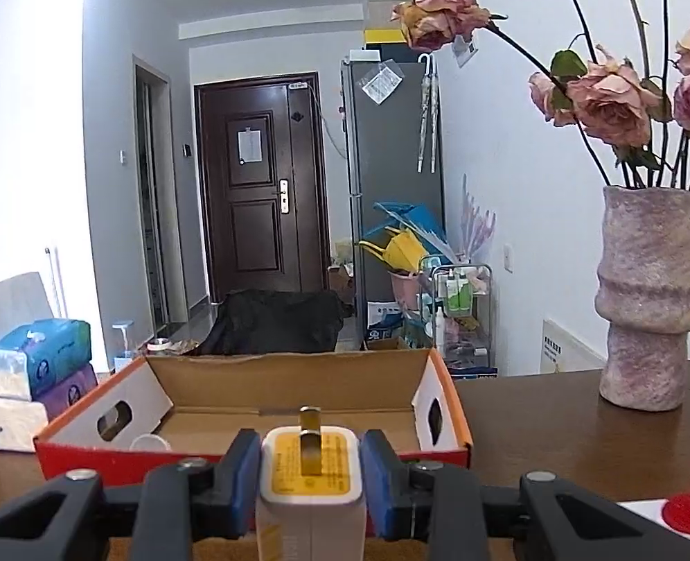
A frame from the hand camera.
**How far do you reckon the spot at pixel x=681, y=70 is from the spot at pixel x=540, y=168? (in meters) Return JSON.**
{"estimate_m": 1.16}

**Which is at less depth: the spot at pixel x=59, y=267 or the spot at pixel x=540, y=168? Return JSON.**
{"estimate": "spot at pixel x=540, y=168"}

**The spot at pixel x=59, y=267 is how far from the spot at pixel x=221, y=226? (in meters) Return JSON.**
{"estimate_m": 2.26}

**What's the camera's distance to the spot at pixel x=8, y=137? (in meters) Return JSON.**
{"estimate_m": 2.44}

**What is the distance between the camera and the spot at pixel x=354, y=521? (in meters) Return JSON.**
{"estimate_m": 0.11}

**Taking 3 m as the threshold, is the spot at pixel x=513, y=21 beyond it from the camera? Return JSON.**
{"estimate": false}

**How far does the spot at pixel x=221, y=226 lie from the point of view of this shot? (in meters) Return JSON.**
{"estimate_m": 4.75}

